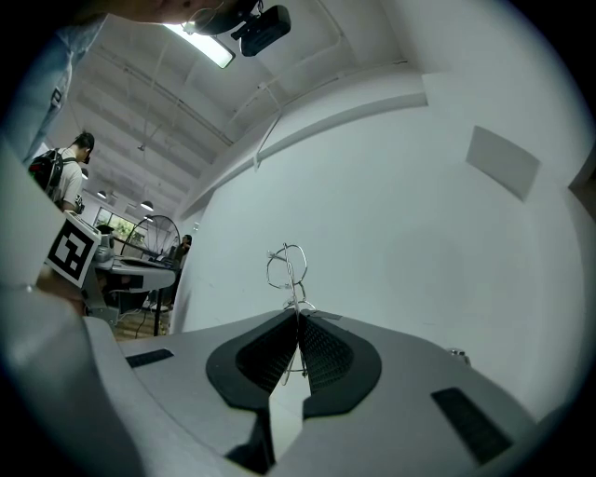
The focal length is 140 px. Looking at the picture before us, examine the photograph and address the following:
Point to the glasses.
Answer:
(287, 266)

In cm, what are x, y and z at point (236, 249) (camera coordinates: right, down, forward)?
(-36.1, 5.7, 76.2)

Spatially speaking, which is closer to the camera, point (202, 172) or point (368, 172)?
point (368, 172)

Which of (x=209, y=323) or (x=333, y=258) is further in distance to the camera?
(x=209, y=323)

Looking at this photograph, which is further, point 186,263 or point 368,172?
point 186,263

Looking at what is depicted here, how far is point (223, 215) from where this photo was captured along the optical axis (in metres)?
1.104

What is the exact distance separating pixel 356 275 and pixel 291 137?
0.969m

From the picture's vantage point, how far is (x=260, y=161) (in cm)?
108.6

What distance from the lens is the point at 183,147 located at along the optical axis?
257.9 centimetres

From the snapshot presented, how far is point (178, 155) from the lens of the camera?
2.803 metres

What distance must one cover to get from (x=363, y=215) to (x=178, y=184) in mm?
5949

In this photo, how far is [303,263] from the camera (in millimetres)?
470

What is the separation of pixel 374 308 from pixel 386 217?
0.250 meters

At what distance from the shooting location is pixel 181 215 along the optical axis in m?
3.202

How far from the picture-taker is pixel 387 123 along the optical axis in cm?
48.3

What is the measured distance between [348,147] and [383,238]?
468 mm

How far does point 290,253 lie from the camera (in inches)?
20.39

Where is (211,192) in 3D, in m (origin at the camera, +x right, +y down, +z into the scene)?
(-1.278, -0.686, 1.811)
